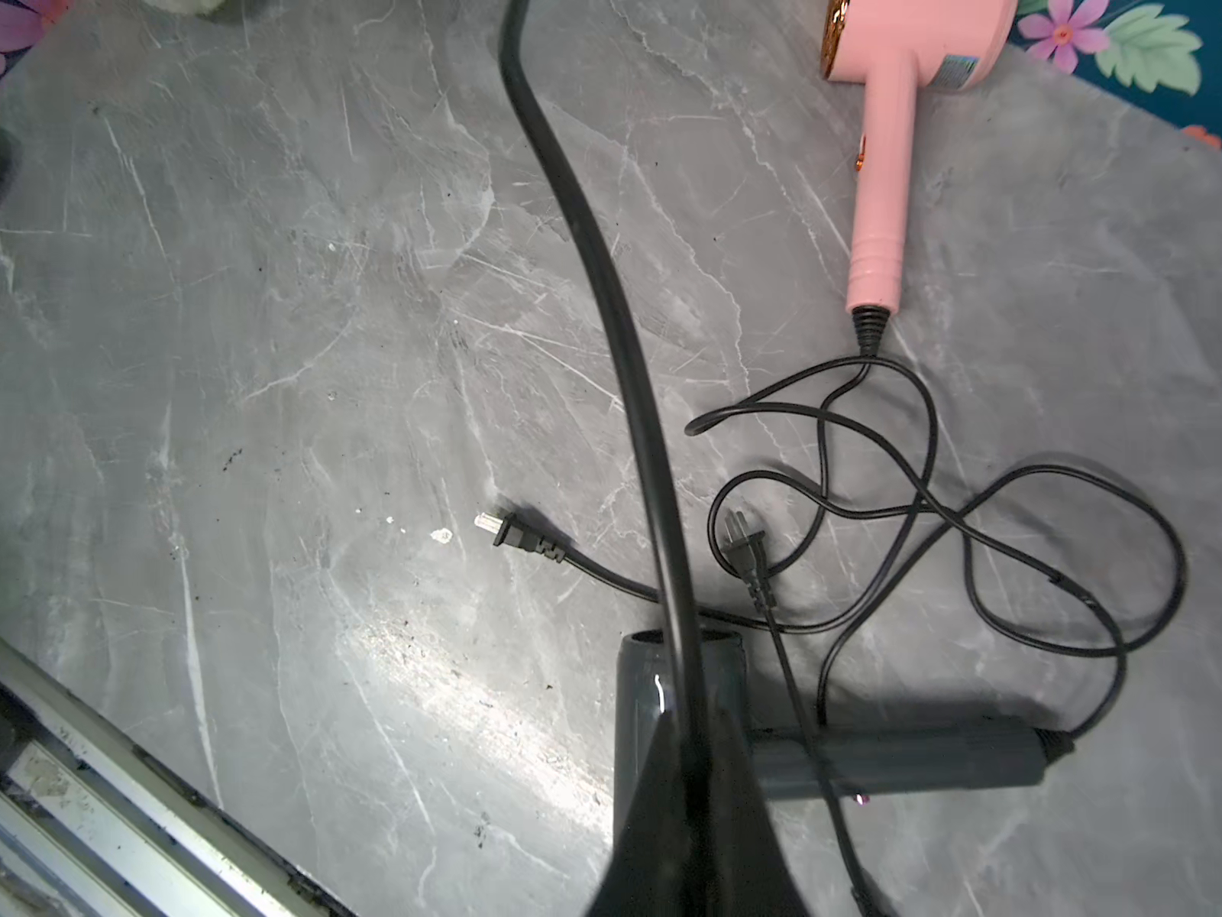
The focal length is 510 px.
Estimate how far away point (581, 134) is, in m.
0.39
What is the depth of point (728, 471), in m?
0.34
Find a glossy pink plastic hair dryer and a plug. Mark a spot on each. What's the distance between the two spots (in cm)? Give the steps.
Glossy pink plastic hair dryer: at (899, 46), depth ~ 33.4 cm
Plug: at (507, 526), depth ~ 31.1 cm
Gap in the image plane ~ 37.9 cm
Depth gap = 33.4 - 31.1 = 2.3 cm
Straight-line distance = sqrt(gap in the image plane**2 + depth gap**2) = sqrt(37.9**2 + 2.3**2) = 38.0 cm
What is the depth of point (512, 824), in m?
0.30
